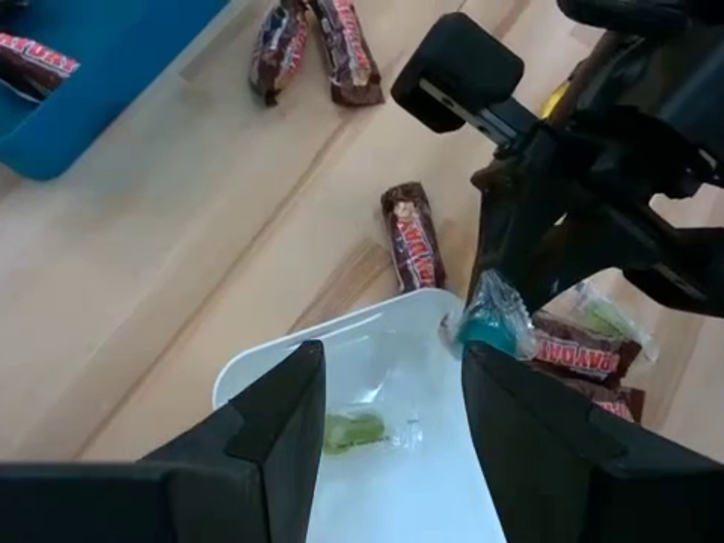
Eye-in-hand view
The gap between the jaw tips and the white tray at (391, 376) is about 8.3 inches.
